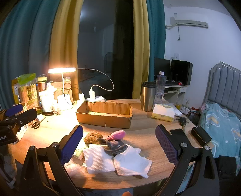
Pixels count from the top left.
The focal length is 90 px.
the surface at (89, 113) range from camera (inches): 20.1
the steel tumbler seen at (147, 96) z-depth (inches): 19.9
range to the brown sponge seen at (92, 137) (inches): 12.2
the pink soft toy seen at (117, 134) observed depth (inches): 11.5
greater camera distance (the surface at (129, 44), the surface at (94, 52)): surface at (129, 44)
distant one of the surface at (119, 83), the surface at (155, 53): surface at (155, 53)
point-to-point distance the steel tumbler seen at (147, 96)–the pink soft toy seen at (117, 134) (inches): 11.7
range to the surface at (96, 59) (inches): 37.5
